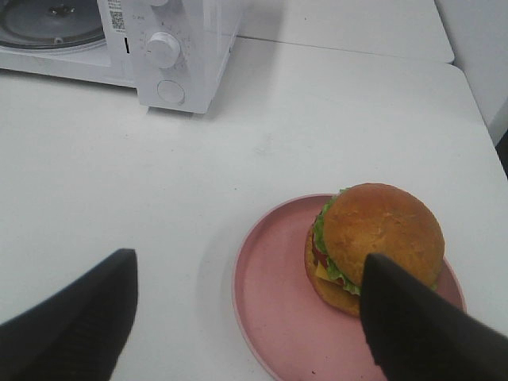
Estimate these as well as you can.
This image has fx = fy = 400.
Tell me the gap between the fingertips and the pink plate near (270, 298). Answer: Around 25.5 cm, I'd say.
Would the gripper have to move left or right to meet the burger? Answer: It's right for the burger.
Estimate how much forward motion is left before the fingertips come level with the burger. Answer: Estimated 15.0 cm.
